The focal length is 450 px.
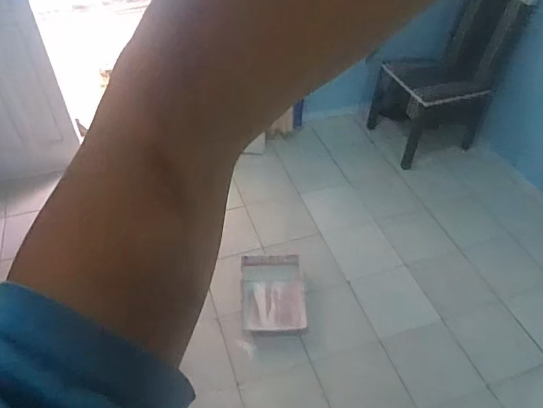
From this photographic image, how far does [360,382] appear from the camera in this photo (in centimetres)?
169.5

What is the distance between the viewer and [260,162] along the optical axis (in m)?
2.557

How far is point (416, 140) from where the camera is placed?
8.430 feet

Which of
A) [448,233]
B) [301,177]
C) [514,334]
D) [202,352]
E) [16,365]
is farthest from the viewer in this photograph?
[301,177]

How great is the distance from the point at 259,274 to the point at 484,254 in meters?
1.092

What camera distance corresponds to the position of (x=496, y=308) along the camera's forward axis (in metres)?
2.054

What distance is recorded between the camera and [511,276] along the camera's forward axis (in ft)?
6.764

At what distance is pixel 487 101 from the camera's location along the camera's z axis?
239.0cm

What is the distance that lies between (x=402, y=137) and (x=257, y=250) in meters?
1.126

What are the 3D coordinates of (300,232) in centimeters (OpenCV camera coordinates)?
(14.5, 14.5, 227.3)

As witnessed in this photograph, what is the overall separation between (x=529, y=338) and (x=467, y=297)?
1.016 feet

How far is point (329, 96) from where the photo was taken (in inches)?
106.23

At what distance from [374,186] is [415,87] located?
0.597m

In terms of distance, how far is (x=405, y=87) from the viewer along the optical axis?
253.7 cm

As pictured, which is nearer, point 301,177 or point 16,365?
point 16,365

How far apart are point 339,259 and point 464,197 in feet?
2.564

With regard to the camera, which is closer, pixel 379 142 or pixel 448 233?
pixel 448 233

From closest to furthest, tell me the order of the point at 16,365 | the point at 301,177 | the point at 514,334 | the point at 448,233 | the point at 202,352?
the point at 16,365 < the point at 202,352 < the point at 514,334 < the point at 448,233 < the point at 301,177

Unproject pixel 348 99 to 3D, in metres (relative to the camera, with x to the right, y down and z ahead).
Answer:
(0.464, -0.630, 2.713)

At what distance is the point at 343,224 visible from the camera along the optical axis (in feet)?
7.365

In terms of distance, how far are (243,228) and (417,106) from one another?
1.192m

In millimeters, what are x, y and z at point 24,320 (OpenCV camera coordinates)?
(-96, 45, 172)

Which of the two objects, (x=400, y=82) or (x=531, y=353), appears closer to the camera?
(x=531, y=353)
